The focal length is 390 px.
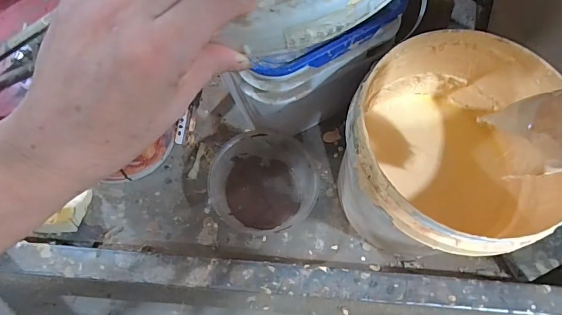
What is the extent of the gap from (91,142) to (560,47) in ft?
1.636

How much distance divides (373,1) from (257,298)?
411 millimetres

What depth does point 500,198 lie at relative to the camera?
486mm

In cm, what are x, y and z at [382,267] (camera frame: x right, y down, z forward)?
(13.8, 15.0, 53.6)

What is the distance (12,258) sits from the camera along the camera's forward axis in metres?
0.484

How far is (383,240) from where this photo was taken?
507 mm

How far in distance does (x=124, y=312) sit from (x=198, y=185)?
18.8cm

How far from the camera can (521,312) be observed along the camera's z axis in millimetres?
486

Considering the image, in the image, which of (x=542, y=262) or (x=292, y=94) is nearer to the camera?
(x=292, y=94)

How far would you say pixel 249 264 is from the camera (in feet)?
1.618

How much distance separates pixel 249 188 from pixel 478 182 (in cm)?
30.1

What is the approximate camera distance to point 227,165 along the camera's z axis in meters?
0.558

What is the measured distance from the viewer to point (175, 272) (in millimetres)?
487

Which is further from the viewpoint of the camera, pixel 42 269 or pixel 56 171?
pixel 42 269

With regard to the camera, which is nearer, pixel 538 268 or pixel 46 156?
pixel 46 156

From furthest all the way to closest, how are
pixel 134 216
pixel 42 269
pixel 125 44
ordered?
pixel 134 216 → pixel 42 269 → pixel 125 44

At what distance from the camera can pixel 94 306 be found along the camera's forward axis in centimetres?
50.3

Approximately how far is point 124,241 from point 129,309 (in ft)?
0.291

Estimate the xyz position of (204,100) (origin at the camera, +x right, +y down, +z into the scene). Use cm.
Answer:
(-12.0, -8.9, 61.8)

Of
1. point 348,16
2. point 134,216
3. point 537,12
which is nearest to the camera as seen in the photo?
point 348,16

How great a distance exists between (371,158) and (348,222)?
0.208 meters

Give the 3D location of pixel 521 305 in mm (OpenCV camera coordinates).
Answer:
(296, 183, 487)

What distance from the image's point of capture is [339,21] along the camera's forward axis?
210 millimetres
